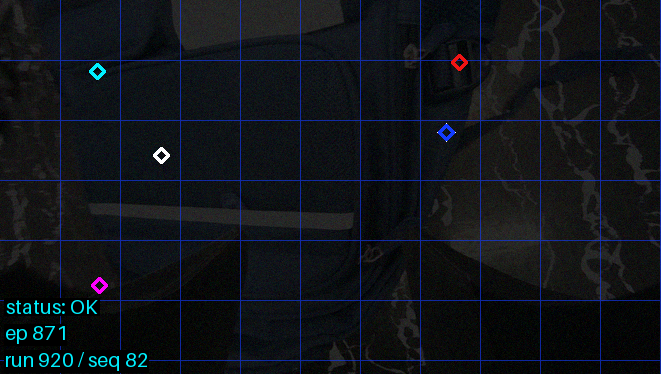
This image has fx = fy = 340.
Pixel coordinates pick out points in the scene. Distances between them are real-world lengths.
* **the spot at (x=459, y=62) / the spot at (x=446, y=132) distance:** 0.040 meters
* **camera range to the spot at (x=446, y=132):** 0.208 meters
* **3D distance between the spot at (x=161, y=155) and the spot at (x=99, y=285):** 0.260 meters
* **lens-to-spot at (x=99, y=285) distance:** 0.390 meters
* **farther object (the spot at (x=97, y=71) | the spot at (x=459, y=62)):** the spot at (x=97, y=71)
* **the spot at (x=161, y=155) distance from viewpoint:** 0.230 meters
